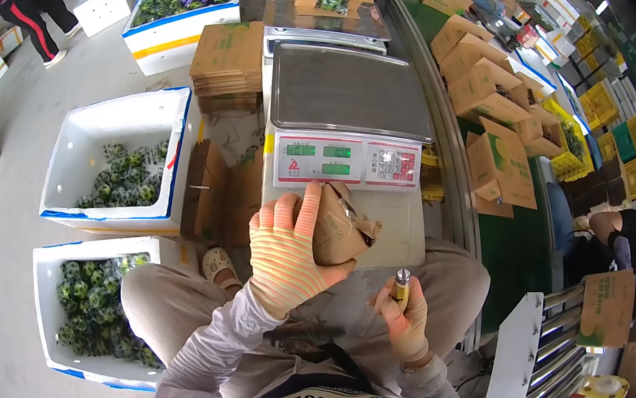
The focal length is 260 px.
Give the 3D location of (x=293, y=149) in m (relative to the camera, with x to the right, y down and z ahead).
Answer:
(-0.046, -0.095, 0.491)

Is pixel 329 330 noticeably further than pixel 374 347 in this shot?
Yes

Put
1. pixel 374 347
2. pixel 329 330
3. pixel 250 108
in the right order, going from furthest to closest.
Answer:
1. pixel 250 108
2. pixel 329 330
3. pixel 374 347

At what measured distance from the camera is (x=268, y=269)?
11.07 inches

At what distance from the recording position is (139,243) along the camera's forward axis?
18.09 inches

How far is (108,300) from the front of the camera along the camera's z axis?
1.693ft

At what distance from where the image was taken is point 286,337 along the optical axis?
72.7 cm

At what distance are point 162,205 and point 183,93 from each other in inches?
12.51

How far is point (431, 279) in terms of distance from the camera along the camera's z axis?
18.93 inches

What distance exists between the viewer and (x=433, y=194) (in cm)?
96.6

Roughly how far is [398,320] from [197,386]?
286 millimetres

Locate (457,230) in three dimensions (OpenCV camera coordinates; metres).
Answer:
(0.346, 0.071, 0.564)

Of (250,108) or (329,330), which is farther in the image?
(250,108)

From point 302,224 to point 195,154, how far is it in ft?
1.616

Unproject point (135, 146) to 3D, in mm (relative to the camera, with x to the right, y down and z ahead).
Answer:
(-680, -218, 778)

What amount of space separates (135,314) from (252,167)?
53.7cm

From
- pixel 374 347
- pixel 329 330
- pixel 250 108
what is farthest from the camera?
pixel 250 108

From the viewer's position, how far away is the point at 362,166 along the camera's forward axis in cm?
51.7

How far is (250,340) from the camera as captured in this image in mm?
270

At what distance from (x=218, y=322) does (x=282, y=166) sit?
313mm

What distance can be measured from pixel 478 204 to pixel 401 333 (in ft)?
1.381

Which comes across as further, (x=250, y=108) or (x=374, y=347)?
(x=250, y=108)

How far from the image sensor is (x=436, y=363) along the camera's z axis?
305 millimetres
